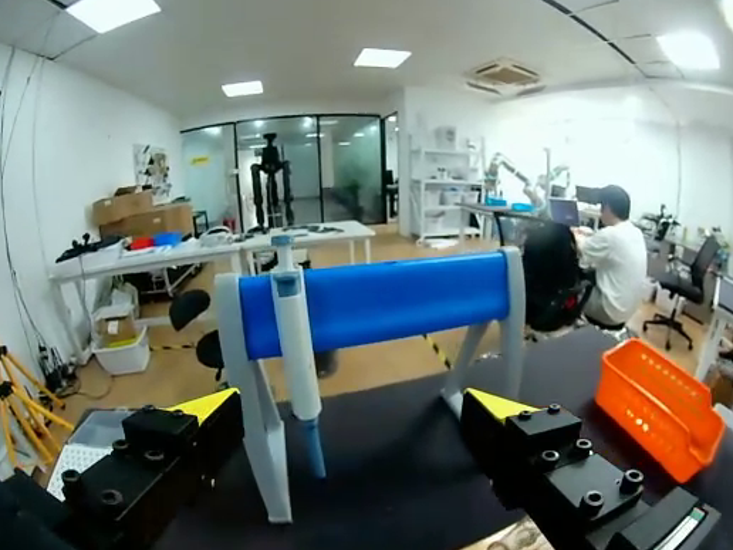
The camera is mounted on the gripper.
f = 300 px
Q: distance between the surface at <553, 276> and the blue-barred stand at <378, 300>?
The distance is about 4.3 feet.
What's the depth to the pipette at <294, 356>?
Maybe 0.7 feet.
distance from camera to the surface at <506, 120>?
Looks like 14.9 feet.
In this photo, does the surface at <222, 50> lie less than 14 feet from the point the shot was taken from? Yes or no?
Yes
Estimate how far from the lens the blue-barred stand at <378, 300> is.
0.8 feet.
Tell me the distance from the camera to the surface at <313, 33>.
Its depth is about 7.6 feet.
Which has more distance from the camera: the surface at <360, 91> or the surface at <293, 392>?
the surface at <360, 91>
i need the depth for the surface at <553, 276>
Its depth is about 4.0 feet.
